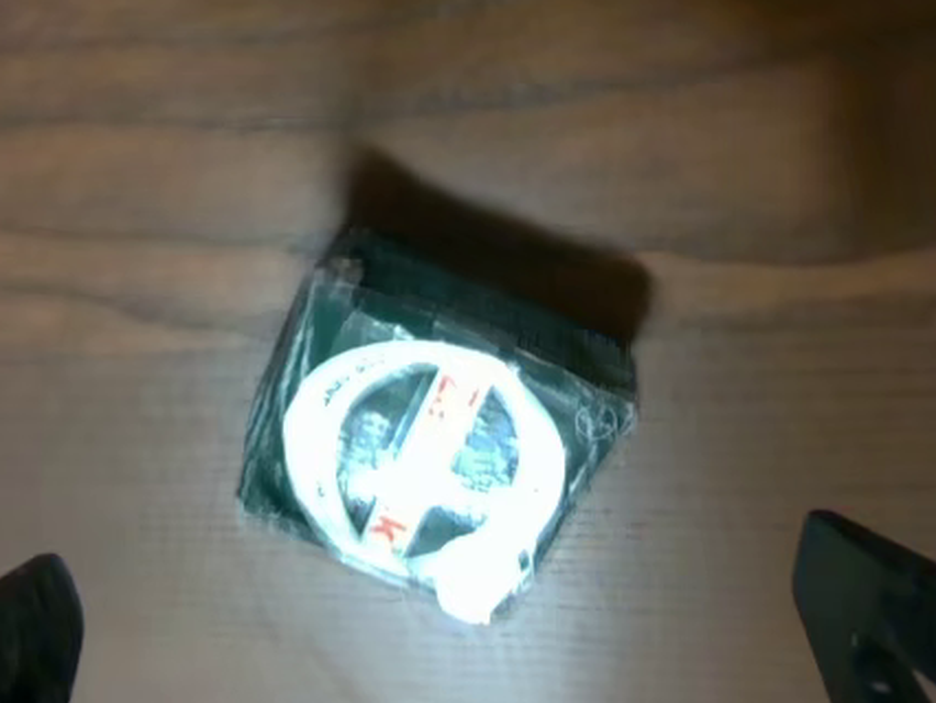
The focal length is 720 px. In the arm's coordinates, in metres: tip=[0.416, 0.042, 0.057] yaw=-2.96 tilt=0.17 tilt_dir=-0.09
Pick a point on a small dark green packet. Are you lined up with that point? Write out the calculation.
Small dark green packet: pixel (442, 418)
Where the gripper would land: (451, 435)
Offset right in the picture ≈ -0.001 m
Offset up in the picture ≈ 0.004 m
Picture right, in the arm's axes = (cos(yaw), sin(yaw)) = (cos(-2.96), sin(-2.96)) = (-0.984, -0.181)
Picture up, in the arm's axes = (-sin(yaw), cos(yaw)) = (0.181, -0.984)
Move = offset right × picture right + offset up × picture up = -0.001 × (-0.984, -0.181) + 0.004 × (0.181, -0.984) = (0.002, -0.004) m
Target = tip + move = (0.416, 0.042) + (0.002, -0.004) = (0.418, 0.038) m
Length of the move = √(0.002² + (-0.004)²) = 0.004 m
Lined up (within 0.02 m)? 0.004 < 0.02, so yes
